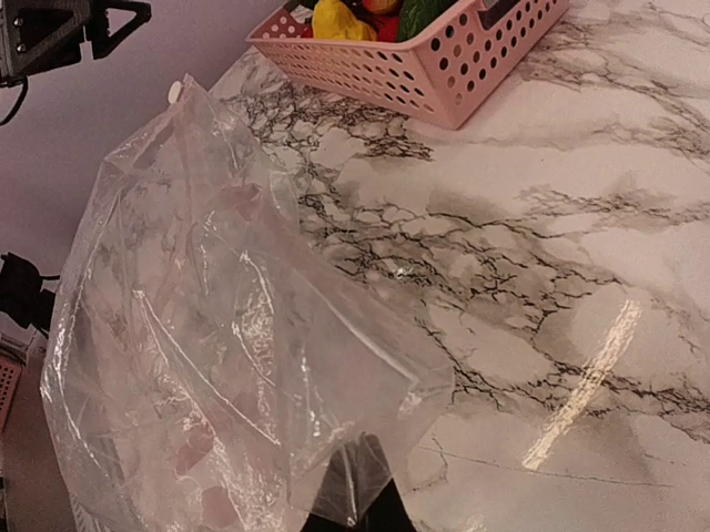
Q: What distance separates the point at [362, 90] from the camera?
A: 30.5 cm
Q: Can you tell how far the point at [508, 274] is from the camera?
A: 19.1 cm
Q: Depth reading at the point at [291, 63]?
A: 36.6 cm
Q: How far does the point at [609, 98] lie from the point of view of this shot?
A: 19.8 cm
Q: Guess how far the point at [48, 288] is from the lens.
A: 61.2 cm
Q: I'd like the distance from the camera to the point at [632, 344].
A: 13.9 cm
Q: Find the depth of the point at [469, 307].
A: 19.5 cm
Q: need distance the point at [609, 98] to the point at [48, 288]
A: 89.7 cm
